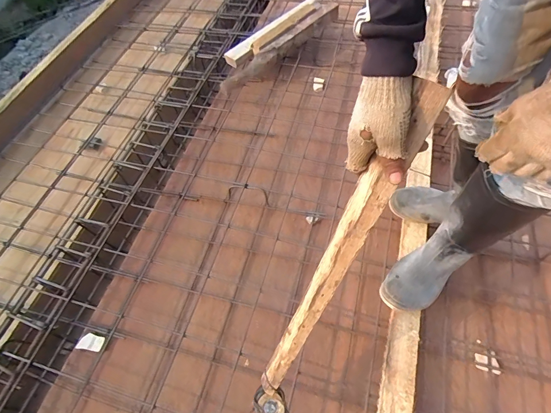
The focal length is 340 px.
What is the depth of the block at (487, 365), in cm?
77.1
